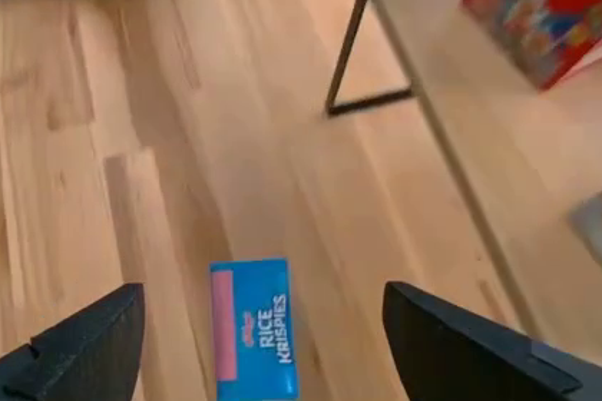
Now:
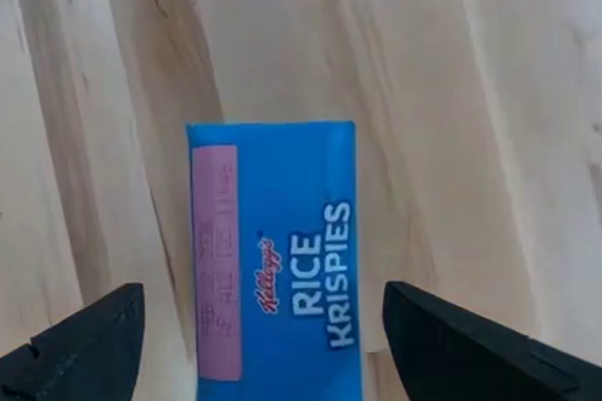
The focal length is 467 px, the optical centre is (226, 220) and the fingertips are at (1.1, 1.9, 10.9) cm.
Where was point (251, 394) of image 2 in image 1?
[242, 387]
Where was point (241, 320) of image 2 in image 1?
[236, 350]
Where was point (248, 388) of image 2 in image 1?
[241, 384]
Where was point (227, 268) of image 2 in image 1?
[229, 327]
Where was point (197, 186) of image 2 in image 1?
[214, 291]
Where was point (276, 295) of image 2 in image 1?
[252, 338]
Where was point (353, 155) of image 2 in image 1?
[286, 273]
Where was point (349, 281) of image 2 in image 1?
[286, 331]
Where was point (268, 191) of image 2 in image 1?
[247, 290]
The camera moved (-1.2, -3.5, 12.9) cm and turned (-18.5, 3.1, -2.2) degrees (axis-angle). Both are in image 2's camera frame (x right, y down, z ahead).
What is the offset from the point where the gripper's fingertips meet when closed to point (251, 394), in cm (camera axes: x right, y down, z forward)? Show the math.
Match in image 1: (242, 387)
Lens distortion: small
Without the rotation = (242, 387) rotated by (18.5, -3.1, 2.2) degrees = (213, 230)
Shift in y = 230 − 394 = -164 px
Pixels from centre = 230 − 220 = 10 px
Depth = (focal length × move down − pixels from centre × move ahead) / shift = (467 × (-3.5) − 10 × 12.9) / (-164) = (-1634.5 − 129) / (-164) = -1763.5 / (-164) = 10.8 cm
Right of the camera = (x − centre x) × depth / focal length = (251 − 226) × 10.8 / 467 = 0.6 cm
Down from the camera = (y − centre y) × depth / focal length = (394 − 220) × 10.8 / 467 = 4.0 cm
Offset = (right, down, depth) − fingertips = (0.6, 4.0, 10.8) − (1.1, 1.9, 10.9) = (-0.5, 2.1, -0.1) cm
Between the fingers? no
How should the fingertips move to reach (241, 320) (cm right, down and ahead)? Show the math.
Match in image 1: (236, 350)
Lens distortion: small
Without the rotation = (236, 350) rotated by (18.5, -3.1, 2.2) degrees = (209, 196)
Shift in y = 196 − 320 = -124 px
Pixels from centre = 196 − 220 = -24 px
Depth = (focal length × move down − pixels from centre × move ahead) / shift = (467 × (-3.5) − (-24) × 12.9) / (-124) = (-1634.5 − (-309.6)) / (-124) = -1324.9 / (-124) = 10.7 cm
Right of the camera = (x − centre x) × depth / focal length = (241 − 226) × 10.7 / 467 = 0.3 cm
Down from the camera = (y − centre y) × depth / focal length = (320 − 220) × 10.7 / 467 = 2.3 cm
Offset = (right, down, depth) − fingertips = (0.3, 2.3, 10.7) − (1.1, 1.9, 10.9) = (-0.8, 0.4, -0.2) cm
Between the fingers? yes
